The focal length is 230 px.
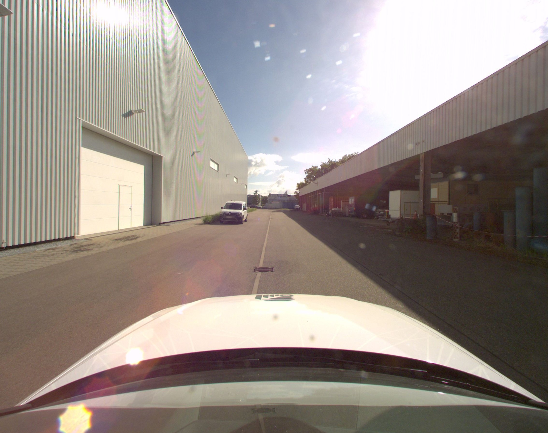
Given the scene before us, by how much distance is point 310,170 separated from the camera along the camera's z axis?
7303 centimetres

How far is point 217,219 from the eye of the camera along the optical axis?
19.5 m

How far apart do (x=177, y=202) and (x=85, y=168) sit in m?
7.84

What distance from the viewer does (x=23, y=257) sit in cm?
587

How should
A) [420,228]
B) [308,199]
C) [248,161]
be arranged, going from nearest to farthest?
[420,228] < [308,199] < [248,161]

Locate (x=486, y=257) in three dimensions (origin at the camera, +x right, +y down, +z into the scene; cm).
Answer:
(567, 107, 639)

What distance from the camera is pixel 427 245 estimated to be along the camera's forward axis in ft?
27.4

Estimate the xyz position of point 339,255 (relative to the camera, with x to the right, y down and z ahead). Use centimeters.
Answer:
(194, 112, 707)

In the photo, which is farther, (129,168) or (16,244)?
(129,168)

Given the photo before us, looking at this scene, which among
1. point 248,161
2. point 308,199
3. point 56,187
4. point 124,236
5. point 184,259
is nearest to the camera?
point 184,259

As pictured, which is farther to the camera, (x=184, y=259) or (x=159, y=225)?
(x=159, y=225)

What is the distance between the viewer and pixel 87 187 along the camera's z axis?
974cm

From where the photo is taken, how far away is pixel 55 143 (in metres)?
7.49

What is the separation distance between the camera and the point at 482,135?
12.9 meters

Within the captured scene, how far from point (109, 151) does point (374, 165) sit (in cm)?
1589

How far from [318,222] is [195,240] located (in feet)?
39.5

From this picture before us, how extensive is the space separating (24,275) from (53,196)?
4127mm

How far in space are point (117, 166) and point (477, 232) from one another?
15.8 metres

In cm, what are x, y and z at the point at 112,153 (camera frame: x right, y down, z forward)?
(-782, -300, 1113)

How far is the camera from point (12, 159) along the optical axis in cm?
625

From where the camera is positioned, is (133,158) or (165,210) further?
(165,210)

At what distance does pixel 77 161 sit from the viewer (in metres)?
8.31

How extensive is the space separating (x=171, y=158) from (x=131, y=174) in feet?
12.6
